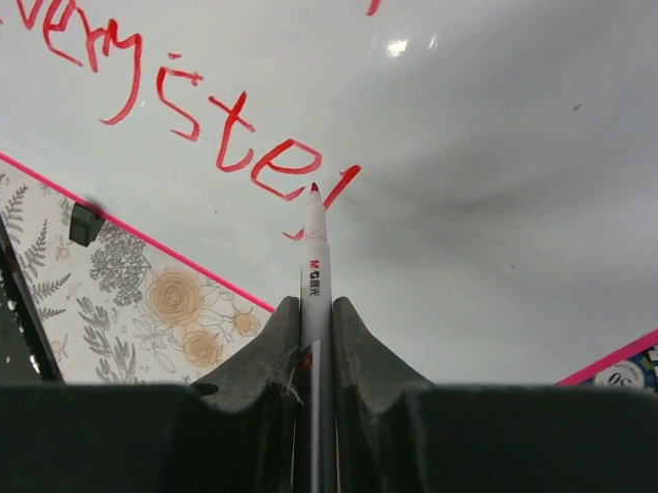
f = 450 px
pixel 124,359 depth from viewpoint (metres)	0.328
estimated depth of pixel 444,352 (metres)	0.246
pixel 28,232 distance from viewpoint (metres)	0.324
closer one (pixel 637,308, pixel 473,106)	pixel 473,106
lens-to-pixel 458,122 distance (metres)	0.160
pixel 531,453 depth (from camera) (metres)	0.031
